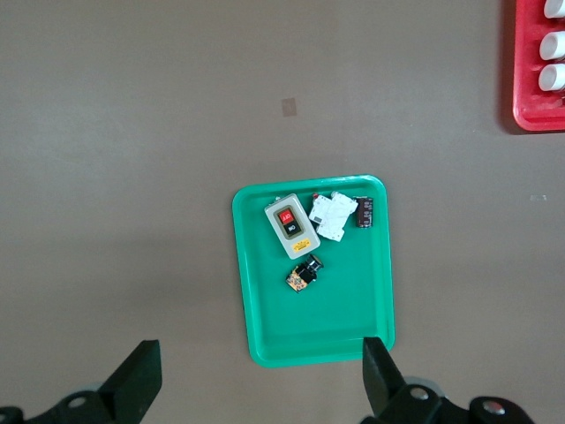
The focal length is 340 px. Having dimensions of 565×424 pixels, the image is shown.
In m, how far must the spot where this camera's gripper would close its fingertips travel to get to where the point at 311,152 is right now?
0.47

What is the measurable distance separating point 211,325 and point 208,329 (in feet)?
0.03

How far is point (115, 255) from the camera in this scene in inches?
24.25

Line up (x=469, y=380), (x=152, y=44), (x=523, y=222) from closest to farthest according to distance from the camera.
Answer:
(x=152, y=44)
(x=523, y=222)
(x=469, y=380)

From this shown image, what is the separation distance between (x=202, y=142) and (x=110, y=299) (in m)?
0.34

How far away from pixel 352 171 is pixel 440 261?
0.761 feet

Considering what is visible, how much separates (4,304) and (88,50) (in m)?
0.48

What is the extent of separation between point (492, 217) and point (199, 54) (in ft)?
1.93

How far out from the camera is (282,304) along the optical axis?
0.63 m

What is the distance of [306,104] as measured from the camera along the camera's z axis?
1.911 ft

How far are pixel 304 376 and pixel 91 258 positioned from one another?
452 mm

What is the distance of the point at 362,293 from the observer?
0.63m

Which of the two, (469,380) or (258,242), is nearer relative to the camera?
(258,242)

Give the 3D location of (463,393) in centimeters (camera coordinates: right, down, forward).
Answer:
(34.8, 34.6, 66.0)

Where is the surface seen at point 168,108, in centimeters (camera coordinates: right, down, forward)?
(-20.0, -18.4, 58.1)

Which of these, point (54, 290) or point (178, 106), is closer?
point (178, 106)

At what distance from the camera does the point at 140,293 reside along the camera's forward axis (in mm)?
626

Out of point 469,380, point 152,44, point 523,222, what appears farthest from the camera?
point 469,380

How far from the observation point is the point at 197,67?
1.879 ft

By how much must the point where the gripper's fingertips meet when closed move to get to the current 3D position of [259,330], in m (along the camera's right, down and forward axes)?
(-0.038, 0.148, 0.461)

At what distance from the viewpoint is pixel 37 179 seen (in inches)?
23.46

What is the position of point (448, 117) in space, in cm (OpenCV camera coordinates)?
(28.3, -17.1, 58.7)

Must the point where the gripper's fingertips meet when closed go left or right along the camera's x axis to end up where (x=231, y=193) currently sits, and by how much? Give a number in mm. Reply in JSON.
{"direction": "left", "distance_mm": 84}

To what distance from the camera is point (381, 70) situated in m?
0.58

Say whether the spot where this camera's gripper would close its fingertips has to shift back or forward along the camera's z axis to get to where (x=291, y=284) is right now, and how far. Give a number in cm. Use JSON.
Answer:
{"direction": "forward", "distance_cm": 43.5}

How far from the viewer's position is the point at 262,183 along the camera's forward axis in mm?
600

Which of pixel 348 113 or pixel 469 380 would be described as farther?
pixel 469 380
